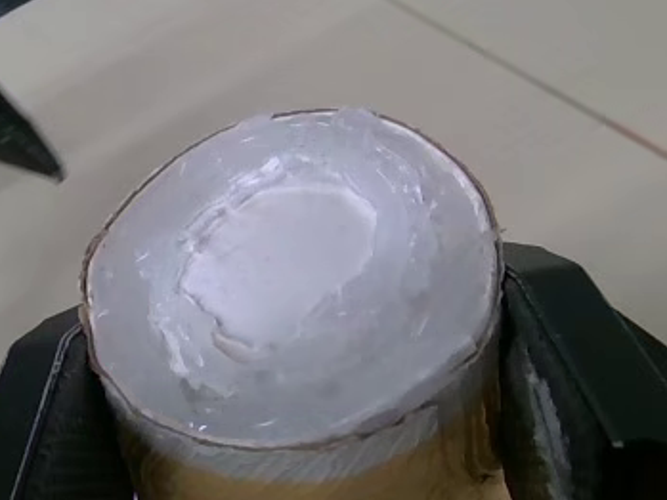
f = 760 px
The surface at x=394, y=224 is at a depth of eight centimetres.
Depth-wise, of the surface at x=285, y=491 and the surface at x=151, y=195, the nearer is the surface at x=285, y=491.
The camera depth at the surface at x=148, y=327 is eight centimetres.
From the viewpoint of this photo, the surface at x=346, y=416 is seven centimetres away.
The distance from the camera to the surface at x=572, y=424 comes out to seven centimetres.
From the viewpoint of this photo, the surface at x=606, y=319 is seven centimetres away.
